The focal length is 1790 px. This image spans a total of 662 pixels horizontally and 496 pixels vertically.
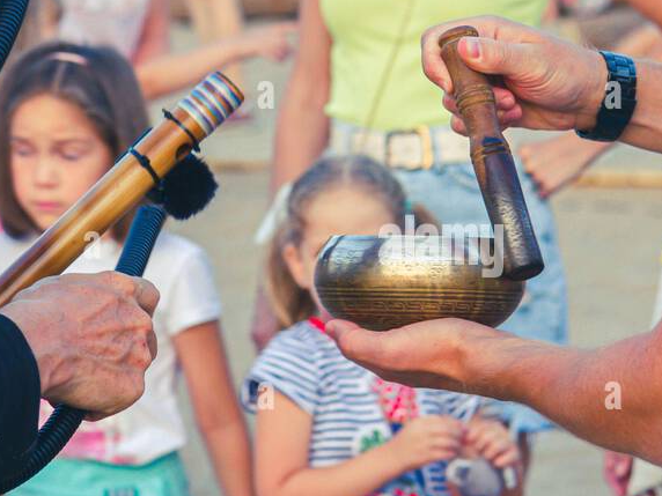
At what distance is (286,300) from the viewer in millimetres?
3446

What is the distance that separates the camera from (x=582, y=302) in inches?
304

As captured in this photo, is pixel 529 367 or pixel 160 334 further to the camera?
pixel 160 334

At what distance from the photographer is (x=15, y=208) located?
11.8ft

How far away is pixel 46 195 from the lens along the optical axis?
11.7ft

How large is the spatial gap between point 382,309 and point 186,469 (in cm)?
390

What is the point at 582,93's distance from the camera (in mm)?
2142

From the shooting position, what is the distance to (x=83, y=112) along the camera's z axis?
3.58 meters

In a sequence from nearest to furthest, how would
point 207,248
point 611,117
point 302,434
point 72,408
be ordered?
point 72,408 → point 611,117 → point 302,434 → point 207,248

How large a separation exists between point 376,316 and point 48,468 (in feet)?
5.32

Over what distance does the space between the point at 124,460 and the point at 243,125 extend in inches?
314

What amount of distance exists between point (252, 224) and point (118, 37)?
4484mm

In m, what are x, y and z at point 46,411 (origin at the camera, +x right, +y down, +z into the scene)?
(-0.60, 0.35, 3.82)

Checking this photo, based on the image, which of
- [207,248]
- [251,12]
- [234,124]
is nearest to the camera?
[207,248]

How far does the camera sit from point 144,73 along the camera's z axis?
14.1 ft

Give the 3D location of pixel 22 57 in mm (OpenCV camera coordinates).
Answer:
(-630, -390, 3715)

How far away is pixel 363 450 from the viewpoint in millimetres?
3266

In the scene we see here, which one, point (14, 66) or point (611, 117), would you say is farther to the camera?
point (14, 66)

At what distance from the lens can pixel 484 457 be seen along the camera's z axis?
10.9ft

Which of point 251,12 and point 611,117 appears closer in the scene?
point 611,117

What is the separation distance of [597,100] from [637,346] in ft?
1.79

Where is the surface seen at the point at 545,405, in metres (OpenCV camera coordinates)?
(0.22, 0.16, 1.81)

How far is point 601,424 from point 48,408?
2259 millimetres
